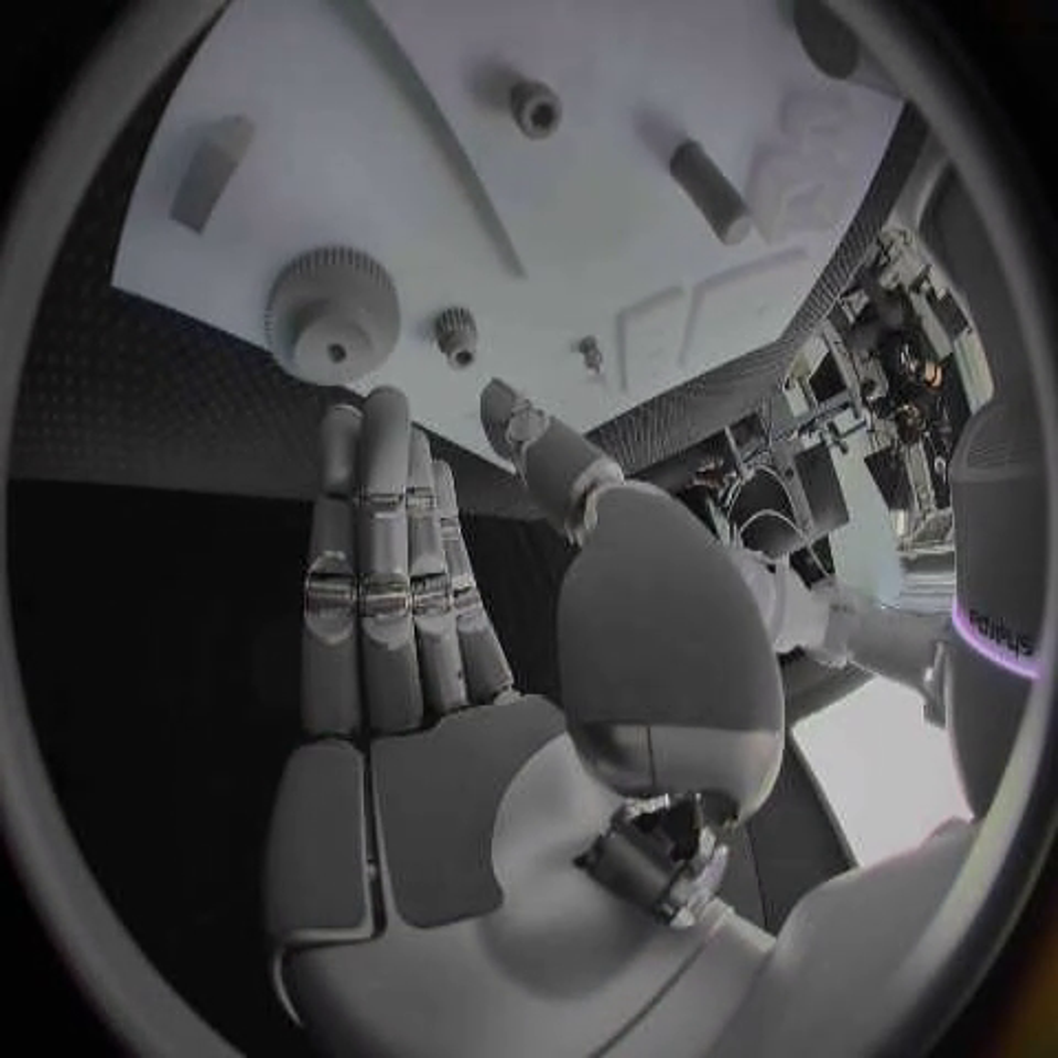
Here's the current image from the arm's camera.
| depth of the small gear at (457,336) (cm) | 13 |
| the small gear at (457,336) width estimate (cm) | 2 |
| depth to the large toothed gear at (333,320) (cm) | 9 |
